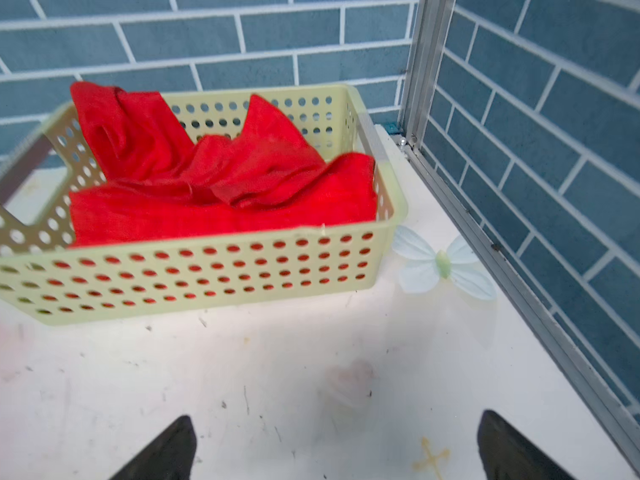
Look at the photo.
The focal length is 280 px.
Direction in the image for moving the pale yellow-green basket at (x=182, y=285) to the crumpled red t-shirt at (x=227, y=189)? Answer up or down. Up.
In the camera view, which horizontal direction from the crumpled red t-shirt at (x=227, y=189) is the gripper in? Right.
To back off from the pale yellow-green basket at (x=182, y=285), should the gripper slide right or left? Right.
